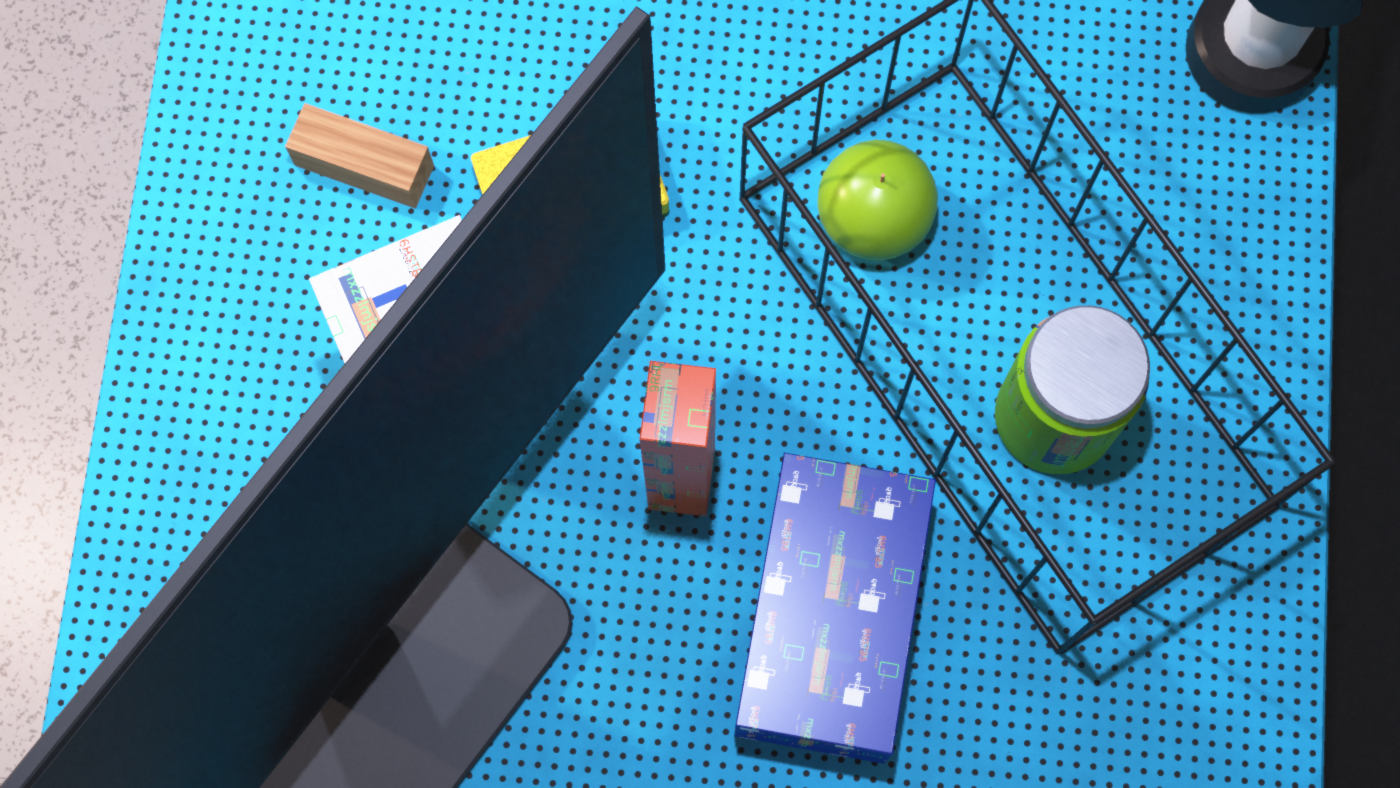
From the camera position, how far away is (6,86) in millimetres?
2311

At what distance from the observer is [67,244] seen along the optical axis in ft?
7.432

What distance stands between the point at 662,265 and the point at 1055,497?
11.76 inches

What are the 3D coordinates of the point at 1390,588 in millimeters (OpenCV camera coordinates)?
(493, 139, 1533)

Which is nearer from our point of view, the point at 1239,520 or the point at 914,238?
the point at 1239,520

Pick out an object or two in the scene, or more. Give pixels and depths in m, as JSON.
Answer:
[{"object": "box", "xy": [678, 437], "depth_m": 1.193}, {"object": "monitor", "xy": [395, 503], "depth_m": 1.114}]

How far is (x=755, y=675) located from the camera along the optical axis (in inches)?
50.73

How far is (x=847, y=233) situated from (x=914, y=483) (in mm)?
171

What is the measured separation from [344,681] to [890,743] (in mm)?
335

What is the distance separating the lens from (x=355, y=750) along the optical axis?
133.3cm

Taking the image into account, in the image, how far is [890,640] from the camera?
1.294m

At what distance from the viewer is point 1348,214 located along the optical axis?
1735mm

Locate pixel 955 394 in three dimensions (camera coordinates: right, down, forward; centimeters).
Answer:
(16.7, 0.0, 140.0)

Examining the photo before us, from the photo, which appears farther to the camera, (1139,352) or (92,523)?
(92,523)

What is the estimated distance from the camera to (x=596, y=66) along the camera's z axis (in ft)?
3.160

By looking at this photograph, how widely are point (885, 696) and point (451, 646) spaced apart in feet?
0.905

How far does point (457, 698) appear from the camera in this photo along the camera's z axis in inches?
52.78

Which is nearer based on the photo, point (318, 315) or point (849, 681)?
point (849, 681)
